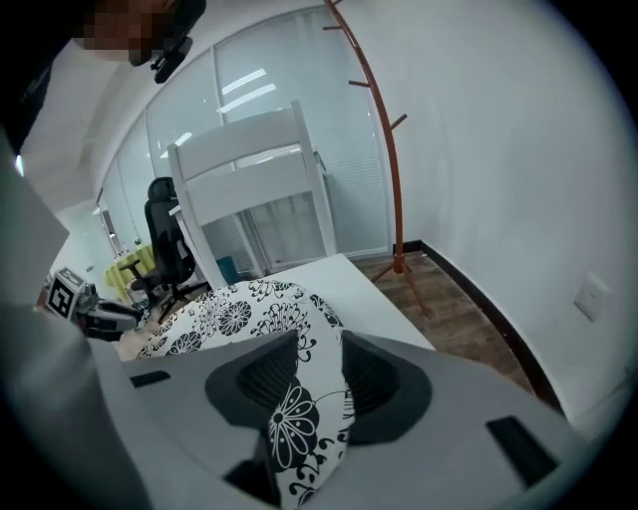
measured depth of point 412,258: 100.6 cm
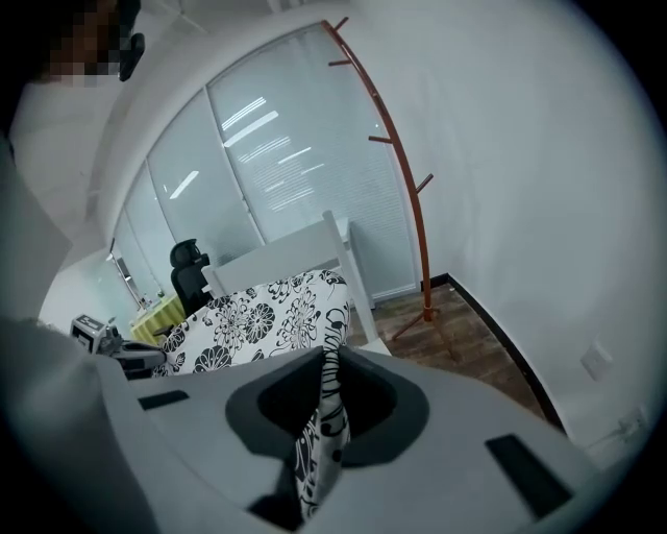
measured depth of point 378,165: 95.2 cm
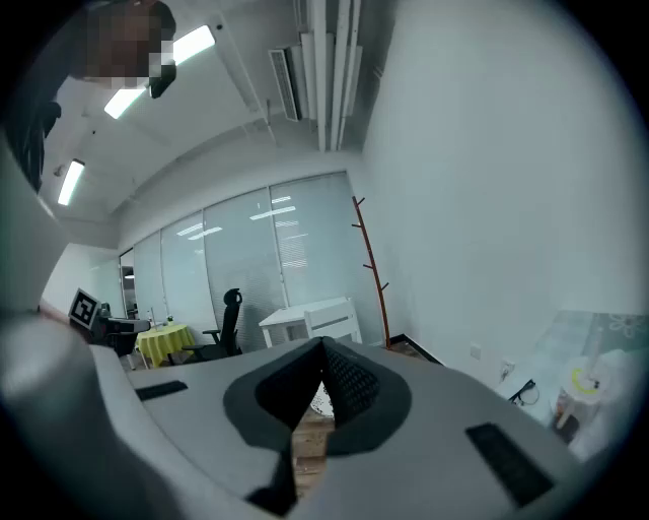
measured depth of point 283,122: 184.4 cm
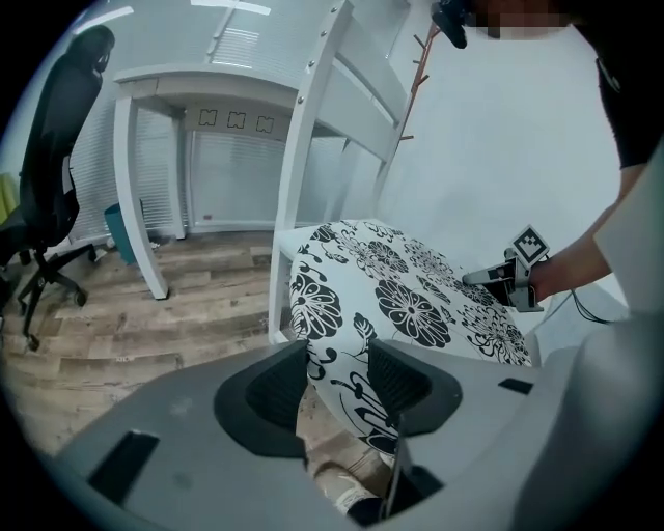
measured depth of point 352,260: 19.4 cm
